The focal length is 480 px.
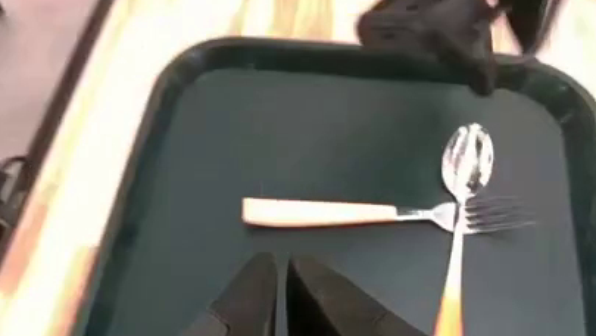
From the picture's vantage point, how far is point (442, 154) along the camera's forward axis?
1.287 ft

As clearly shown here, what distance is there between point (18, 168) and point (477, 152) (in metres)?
0.382

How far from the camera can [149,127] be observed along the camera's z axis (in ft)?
1.288

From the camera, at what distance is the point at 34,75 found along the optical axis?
1552 millimetres

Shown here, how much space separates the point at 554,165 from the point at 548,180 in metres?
0.015

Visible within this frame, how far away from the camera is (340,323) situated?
0.230ft

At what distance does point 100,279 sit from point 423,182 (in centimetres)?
25.2

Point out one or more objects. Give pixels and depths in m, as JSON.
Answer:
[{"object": "cutlery", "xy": [467, 161], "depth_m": 0.387}]

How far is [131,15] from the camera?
484 mm

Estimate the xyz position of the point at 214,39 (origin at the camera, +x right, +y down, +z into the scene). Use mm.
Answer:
(-78, -118, 439)

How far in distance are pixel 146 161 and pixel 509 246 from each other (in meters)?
0.281

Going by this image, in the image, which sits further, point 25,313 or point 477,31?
point 25,313

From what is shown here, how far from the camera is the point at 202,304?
332 millimetres

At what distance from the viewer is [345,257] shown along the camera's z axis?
0.349 metres

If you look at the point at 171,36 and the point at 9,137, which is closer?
the point at 171,36

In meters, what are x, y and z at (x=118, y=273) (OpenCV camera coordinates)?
(-0.135, 0.079, 0.341)

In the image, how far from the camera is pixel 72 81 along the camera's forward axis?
1.428 feet

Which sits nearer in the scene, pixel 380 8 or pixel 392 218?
pixel 380 8
